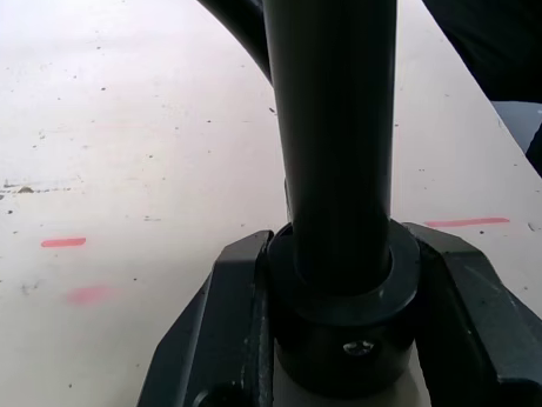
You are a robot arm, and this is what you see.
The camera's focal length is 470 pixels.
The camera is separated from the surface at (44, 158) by 144 mm.
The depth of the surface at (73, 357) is 96 mm.
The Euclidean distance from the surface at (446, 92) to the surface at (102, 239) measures 122 mm.
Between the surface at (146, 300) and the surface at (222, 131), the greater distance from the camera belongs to the surface at (222, 131).
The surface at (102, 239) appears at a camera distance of 118 mm.
